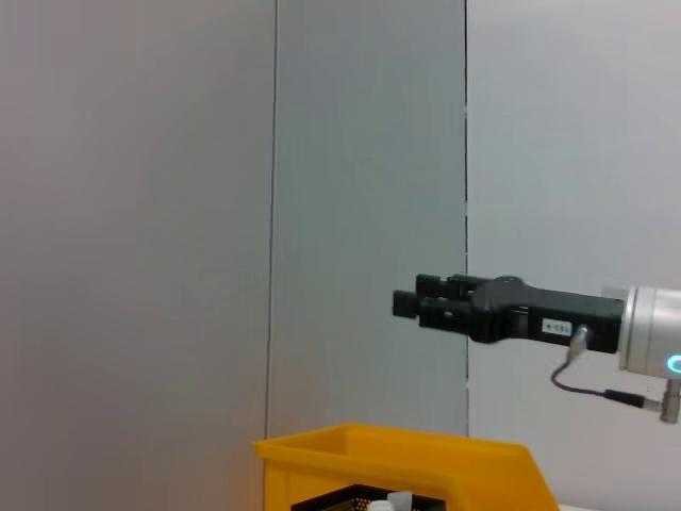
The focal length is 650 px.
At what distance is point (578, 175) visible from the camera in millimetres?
870

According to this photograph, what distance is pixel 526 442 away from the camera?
0.879 m

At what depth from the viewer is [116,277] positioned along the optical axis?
496 millimetres

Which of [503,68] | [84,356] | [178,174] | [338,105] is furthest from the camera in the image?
[503,68]

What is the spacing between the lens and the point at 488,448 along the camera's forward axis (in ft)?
1.837

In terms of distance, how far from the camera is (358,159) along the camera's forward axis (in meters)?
0.752

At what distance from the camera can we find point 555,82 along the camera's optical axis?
901 millimetres

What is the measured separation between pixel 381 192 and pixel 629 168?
12.76 inches

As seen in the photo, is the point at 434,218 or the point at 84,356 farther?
the point at 434,218

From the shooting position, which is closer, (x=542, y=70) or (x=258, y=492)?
(x=258, y=492)

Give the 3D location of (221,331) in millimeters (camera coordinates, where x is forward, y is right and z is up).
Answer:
(574, -99, -65)

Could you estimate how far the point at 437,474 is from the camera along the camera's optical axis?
0.444 metres

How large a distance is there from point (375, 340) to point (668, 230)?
38.7 cm

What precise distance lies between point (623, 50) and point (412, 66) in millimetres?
275

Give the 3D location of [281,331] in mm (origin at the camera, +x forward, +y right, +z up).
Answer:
(633, -51, -72)

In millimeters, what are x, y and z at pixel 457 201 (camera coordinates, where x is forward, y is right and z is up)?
(935, 178, 81)

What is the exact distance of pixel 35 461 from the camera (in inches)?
17.38

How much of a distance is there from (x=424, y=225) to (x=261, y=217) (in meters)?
0.306

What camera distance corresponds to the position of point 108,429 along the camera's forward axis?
0.484 metres

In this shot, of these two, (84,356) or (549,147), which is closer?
(84,356)

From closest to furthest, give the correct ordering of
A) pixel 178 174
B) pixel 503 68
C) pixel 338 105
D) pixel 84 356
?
pixel 84 356
pixel 178 174
pixel 338 105
pixel 503 68

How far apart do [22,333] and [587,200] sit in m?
0.698

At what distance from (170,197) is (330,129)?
237 mm
